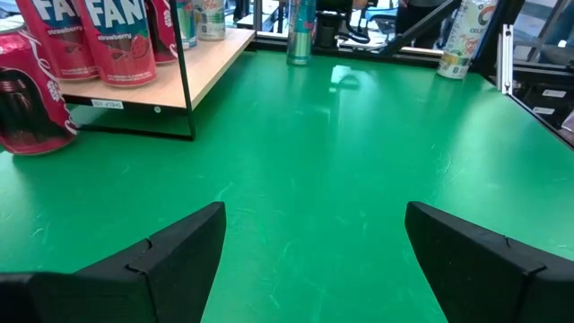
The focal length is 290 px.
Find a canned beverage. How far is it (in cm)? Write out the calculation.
Pixel: (114, 21)
Edge pixels: (89, 46), (148, 35)
Size in pixels = sqrt((148 - 89)^2 + (46 - 35)^2) = 60 px
True size: about 6.4 cm
Distance from the camera = focal length * true size / size in pixels = 290 * 6.4 / 60 = 30.9 cm
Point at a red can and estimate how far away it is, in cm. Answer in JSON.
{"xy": [160, 22], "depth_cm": 40.5}
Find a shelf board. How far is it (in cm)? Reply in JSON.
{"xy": [210, 58], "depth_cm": 47.7}
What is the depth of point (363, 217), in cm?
28.1
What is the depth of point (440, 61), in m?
0.648
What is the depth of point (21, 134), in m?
0.287
